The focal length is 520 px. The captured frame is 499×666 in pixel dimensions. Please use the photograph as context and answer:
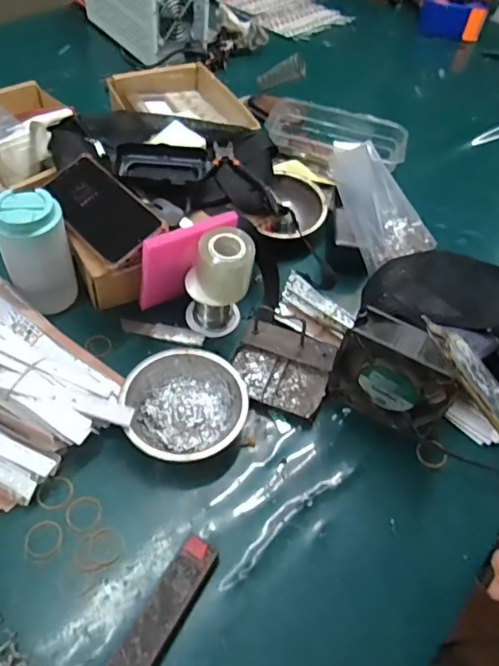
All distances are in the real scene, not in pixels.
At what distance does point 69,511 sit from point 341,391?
303 mm

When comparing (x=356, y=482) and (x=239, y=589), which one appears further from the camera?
(x=356, y=482)

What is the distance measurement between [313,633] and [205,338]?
0.33 metres

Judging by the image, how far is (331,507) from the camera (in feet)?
1.69

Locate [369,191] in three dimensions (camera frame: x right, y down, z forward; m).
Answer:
(0.154, -0.182, 0.672)

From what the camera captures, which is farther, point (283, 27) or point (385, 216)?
point (283, 27)

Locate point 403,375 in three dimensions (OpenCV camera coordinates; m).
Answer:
(0.150, 0.041, 0.509)

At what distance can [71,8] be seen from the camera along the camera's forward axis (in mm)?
1141

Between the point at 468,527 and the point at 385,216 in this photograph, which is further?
the point at 385,216

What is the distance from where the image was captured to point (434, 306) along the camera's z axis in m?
0.62

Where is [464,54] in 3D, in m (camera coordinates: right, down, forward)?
(0.543, -0.705, 1.320)

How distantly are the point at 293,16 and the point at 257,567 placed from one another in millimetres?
1241

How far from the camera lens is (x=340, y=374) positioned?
0.58m

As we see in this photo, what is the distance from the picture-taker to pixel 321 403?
0.58 m

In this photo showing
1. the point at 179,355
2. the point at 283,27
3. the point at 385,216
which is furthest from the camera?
the point at 283,27

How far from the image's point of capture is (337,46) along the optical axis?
1.21m

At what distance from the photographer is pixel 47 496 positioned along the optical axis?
0.50 m

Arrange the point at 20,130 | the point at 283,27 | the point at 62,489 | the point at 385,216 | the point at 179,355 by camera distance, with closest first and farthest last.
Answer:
the point at 62,489, the point at 179,355, the point at 20,130, the point at 385,216, the point at 283,27

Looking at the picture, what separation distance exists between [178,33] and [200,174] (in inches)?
20.65

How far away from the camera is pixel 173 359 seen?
1.875ft

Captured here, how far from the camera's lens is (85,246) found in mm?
569

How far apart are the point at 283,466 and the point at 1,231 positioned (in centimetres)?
37.5

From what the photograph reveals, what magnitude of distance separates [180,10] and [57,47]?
0.26m
